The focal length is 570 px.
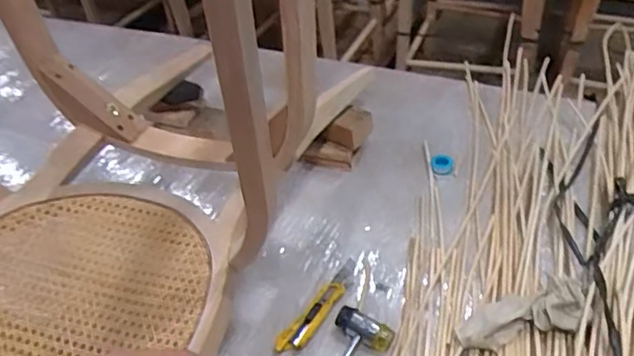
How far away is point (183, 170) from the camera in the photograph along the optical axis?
3.495 feet

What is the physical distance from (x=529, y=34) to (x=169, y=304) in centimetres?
166.7

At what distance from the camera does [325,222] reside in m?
0.981

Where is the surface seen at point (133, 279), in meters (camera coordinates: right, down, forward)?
(-0.249, 0.138, 0.777)

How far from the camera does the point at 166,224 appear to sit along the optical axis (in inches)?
32.84

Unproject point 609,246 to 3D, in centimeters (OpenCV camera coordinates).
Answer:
(42.1, 9.8, 79.5)

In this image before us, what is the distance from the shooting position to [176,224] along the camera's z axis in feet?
2.724

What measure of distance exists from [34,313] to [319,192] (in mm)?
492

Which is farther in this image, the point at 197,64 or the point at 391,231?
the point at 197,64

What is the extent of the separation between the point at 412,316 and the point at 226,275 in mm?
262

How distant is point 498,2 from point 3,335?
2.310 m

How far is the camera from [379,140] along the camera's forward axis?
1.136 meters

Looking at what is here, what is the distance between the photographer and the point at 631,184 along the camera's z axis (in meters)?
0.871

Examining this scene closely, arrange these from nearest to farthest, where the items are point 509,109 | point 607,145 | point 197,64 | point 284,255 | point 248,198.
point 248,198 < point 284,255 < point 607,145 < point 509,109 < point 197,64

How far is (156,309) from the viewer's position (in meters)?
0.737

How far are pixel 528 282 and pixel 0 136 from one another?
1.133 metres

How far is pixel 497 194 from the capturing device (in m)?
0.940

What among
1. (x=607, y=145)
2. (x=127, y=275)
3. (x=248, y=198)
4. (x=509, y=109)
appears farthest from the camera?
(x=509, y=109)

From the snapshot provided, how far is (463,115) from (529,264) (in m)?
0.433

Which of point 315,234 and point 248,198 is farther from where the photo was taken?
point 315,234

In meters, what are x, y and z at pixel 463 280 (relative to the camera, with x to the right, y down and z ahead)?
(0.220, 0.153, 0.835)

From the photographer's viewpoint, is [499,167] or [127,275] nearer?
[127,275]

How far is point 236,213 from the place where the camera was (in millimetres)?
808
